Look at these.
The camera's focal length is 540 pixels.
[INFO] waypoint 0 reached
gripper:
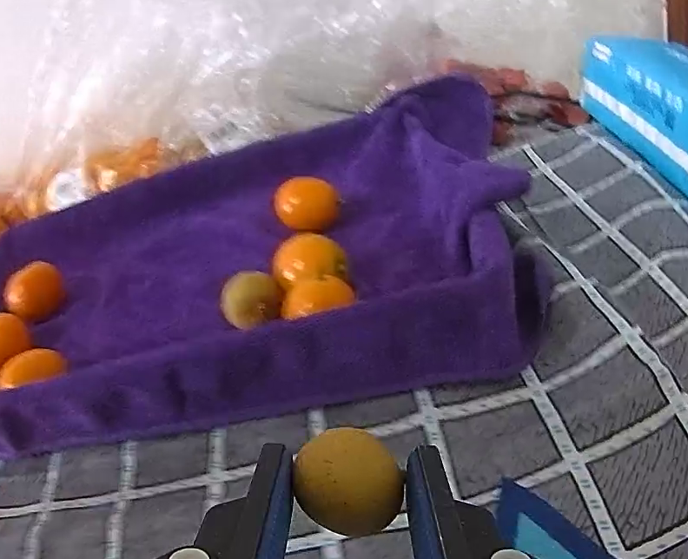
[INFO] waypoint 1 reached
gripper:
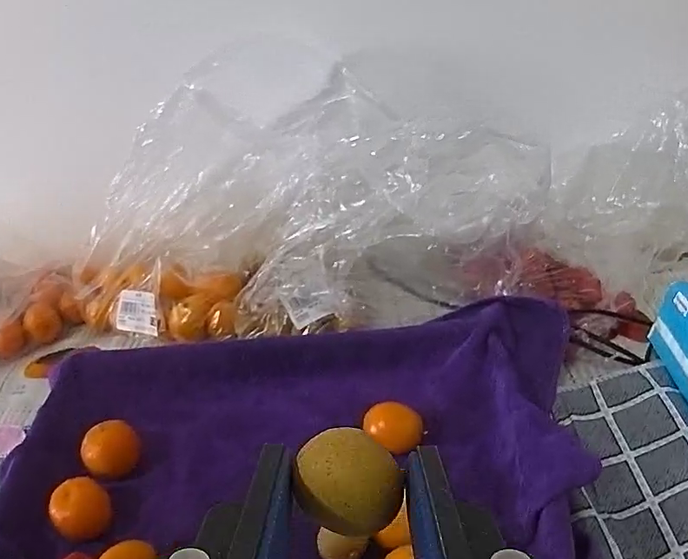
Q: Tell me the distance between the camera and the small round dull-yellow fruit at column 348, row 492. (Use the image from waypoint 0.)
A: 10.6 cm
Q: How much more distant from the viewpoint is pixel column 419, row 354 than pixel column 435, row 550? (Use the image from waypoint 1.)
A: 29.4 cm
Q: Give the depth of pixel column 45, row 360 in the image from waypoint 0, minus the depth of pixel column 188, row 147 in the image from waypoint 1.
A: -18.5 cm
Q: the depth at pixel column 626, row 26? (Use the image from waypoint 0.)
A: 40.1 cm
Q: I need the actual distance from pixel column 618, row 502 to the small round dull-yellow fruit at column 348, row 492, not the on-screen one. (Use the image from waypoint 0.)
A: 9.5 cm
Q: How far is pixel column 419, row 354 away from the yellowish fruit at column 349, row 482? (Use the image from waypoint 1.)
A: 27.3 cm
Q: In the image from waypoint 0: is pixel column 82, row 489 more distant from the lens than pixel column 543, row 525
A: yes
